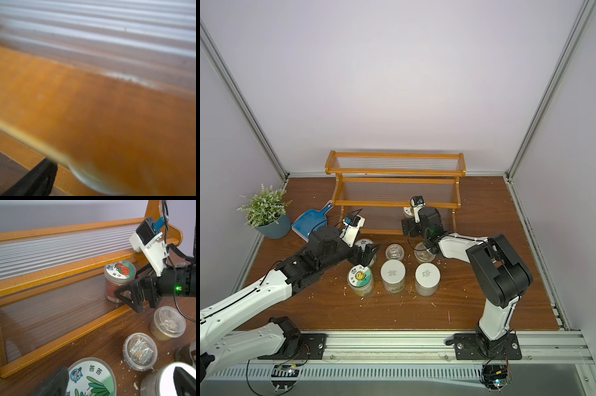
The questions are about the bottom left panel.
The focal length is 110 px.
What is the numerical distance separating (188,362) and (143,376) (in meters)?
0.104

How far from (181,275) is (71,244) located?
0.715ft

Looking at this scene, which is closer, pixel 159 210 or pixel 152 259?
pixel 152 259

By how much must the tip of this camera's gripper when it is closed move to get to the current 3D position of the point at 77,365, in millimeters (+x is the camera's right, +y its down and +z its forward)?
(-49, 41, 82)

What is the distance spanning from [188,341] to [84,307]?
315 mm

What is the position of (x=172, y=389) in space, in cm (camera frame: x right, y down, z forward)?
(10.7, 12.4, 13.5)

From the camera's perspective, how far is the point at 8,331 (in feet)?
0.978

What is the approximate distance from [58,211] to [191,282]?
496mm

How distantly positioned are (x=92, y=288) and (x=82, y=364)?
239 mm

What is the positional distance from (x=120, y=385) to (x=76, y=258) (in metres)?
0.255

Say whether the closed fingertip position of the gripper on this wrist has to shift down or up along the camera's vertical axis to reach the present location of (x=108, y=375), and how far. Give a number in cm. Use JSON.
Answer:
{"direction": "down", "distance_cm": 5.6}

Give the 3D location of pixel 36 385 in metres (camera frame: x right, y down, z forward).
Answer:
(-0.117, 0.160, 0.232)

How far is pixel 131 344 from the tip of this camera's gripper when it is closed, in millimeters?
137

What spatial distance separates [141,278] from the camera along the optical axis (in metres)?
0.208

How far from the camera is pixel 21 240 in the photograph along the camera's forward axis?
0.247 meters

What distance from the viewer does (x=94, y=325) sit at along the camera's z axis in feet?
0.933

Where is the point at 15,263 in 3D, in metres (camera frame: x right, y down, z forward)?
(-0.124, -0.049, 0.200)

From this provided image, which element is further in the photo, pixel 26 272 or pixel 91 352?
pixel 91 352

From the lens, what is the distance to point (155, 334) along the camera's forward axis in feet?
0.864

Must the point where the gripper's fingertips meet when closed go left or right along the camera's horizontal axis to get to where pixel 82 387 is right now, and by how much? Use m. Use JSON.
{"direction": "left", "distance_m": 0.040}

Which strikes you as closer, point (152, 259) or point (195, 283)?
point (195, 283)

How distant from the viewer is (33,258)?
209 mm

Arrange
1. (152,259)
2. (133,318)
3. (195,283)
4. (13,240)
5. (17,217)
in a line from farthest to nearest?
1. (17,217)
2. (133,318)
3. (13,240)
4. (152,259)
5. (195,283)

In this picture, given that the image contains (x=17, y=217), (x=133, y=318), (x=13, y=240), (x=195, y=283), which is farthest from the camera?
(x=17, y=217)

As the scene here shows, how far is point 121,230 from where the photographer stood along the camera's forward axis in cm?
28.3

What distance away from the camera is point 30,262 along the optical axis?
0.203m

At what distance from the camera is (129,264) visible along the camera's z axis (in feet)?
0.945
